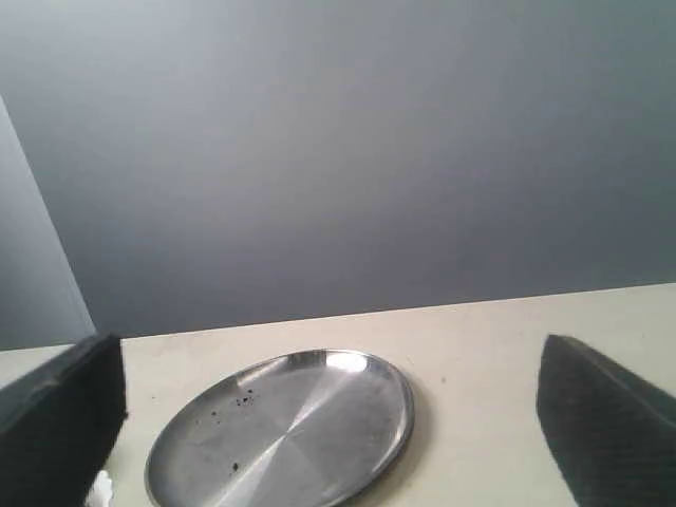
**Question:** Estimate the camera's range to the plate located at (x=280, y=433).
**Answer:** roughly 49.0 cm

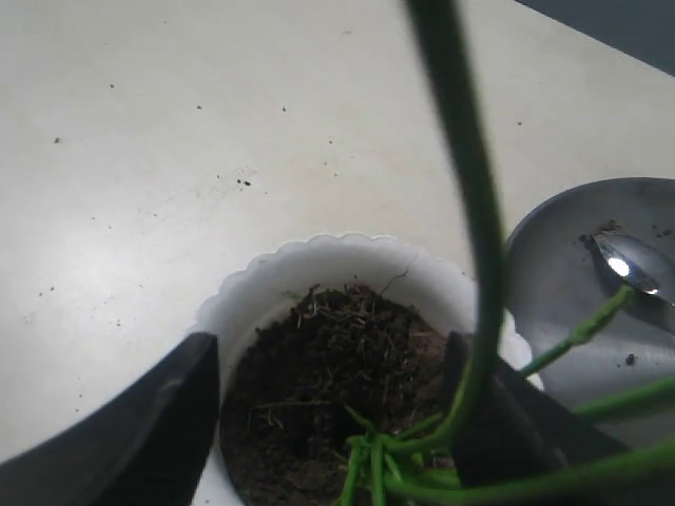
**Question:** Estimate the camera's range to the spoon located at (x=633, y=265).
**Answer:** roughly 29.0 cm

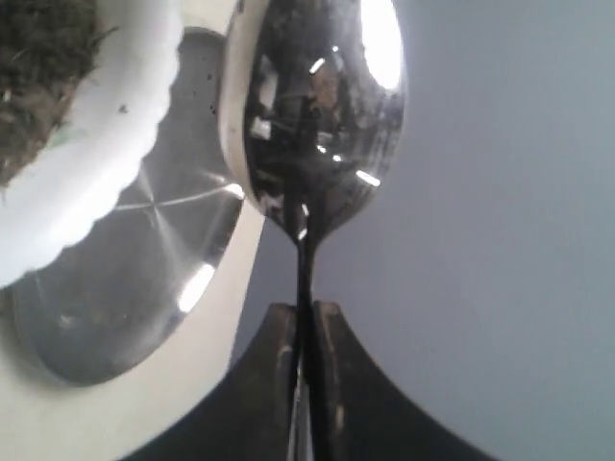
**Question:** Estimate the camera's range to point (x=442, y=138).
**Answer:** roughly 68.7 cm

